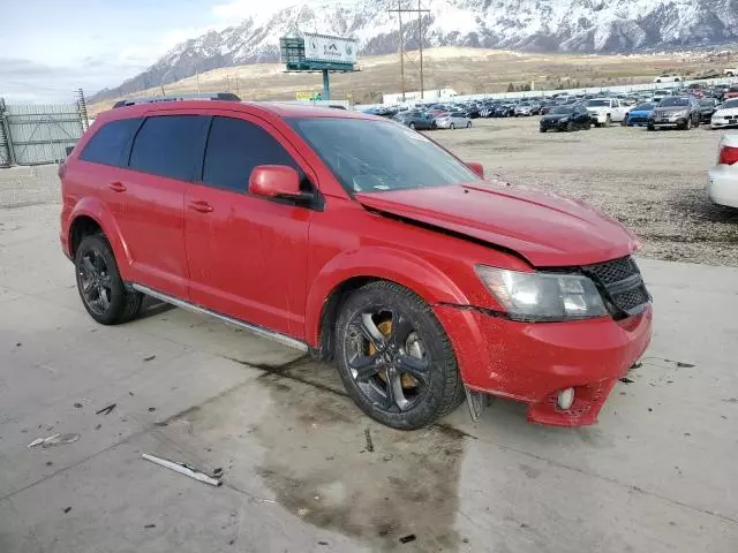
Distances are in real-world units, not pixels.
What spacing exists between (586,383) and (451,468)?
2.46 ft

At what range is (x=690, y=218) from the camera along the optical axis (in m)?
8.75

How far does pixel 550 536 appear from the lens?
2.59 meters

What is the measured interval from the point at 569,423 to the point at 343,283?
133 cm

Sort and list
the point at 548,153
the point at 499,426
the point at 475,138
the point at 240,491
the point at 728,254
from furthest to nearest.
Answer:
1. the point at 475,138
2. the point at 548,153
3. the point at 728,254
4. the point at 499,426
5. the point at 240,491

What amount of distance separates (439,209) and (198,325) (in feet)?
8.72

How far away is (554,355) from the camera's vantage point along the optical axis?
285cm

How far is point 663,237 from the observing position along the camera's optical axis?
7703mm

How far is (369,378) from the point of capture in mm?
3502

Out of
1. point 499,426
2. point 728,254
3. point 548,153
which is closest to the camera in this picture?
point 499,426

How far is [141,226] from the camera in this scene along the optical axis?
459cm

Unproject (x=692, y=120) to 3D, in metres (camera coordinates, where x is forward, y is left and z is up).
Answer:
(28.80, -14.52, 7.02)

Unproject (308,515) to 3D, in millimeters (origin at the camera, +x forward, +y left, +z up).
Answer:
(2744, 259, -1024)

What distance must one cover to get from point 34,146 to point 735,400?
104 feet

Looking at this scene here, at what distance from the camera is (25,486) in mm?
2990

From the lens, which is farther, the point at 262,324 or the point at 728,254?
the point at 728,254

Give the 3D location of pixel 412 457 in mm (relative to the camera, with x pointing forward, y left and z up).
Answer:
(3158, -213, -894)

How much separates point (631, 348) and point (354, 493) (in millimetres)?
1459

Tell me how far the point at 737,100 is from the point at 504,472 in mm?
30308

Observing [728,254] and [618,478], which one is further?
[728,254]

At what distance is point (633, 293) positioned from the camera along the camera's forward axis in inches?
128

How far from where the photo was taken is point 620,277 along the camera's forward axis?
3.18m

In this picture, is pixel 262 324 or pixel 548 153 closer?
pixel 262 324
